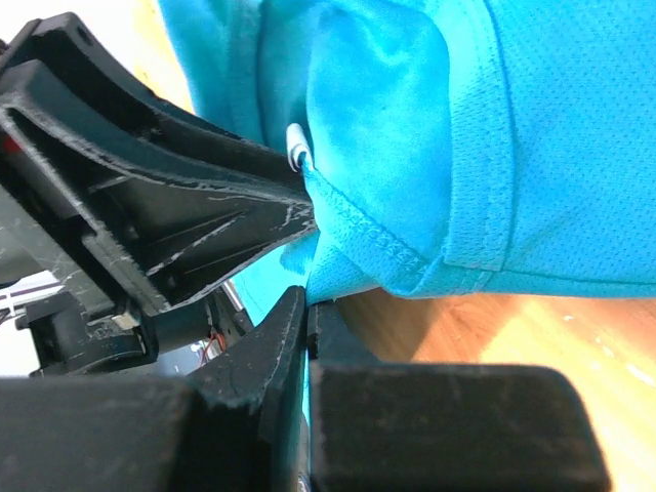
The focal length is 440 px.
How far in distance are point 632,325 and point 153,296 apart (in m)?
0.170

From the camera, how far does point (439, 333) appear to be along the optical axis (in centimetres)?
20.8

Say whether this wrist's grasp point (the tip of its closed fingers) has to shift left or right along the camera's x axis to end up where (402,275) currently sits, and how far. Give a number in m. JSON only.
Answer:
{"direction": "right", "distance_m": 0.026}

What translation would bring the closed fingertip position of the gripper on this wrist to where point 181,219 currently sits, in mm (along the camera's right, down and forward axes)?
(-49, -27, 17)

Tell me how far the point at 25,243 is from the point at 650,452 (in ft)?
0.714

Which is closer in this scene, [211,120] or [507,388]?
[507,388]

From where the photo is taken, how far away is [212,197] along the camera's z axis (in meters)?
0.163

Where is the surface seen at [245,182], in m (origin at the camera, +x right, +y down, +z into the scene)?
(-0.030, -0.023, 0.162)

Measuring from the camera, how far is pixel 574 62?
93 millimetres

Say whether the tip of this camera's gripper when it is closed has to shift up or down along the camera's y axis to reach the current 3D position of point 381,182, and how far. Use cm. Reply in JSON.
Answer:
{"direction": "up", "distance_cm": 3.4}

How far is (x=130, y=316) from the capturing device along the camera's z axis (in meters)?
0.171

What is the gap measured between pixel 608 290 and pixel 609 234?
0.016 meters

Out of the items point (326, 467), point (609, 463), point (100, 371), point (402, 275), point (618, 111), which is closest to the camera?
point (326, 467)

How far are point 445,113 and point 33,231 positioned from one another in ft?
0.428

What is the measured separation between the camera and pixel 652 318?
13.5cm

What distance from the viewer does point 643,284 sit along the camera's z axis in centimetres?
10.3

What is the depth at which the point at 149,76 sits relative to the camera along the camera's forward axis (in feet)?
1.497

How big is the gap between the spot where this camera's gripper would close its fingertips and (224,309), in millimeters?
282

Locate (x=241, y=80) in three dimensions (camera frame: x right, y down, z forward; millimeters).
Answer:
(-40, -77, 204)

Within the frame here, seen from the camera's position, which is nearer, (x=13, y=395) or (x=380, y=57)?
(x=13, y=395)

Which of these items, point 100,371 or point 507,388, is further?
point 100,371

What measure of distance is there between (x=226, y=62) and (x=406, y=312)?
148 mm

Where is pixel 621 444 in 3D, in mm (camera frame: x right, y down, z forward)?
(101, 68, 151)

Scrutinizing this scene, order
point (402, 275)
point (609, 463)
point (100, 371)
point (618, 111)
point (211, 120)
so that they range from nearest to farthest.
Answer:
point (618, 111), point (402, 275), point (609, 463), point (211, 120), point (100, 371)

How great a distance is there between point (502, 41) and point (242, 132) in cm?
14.5

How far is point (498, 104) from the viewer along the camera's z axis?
3.94 inches

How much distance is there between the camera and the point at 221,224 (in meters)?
0.173
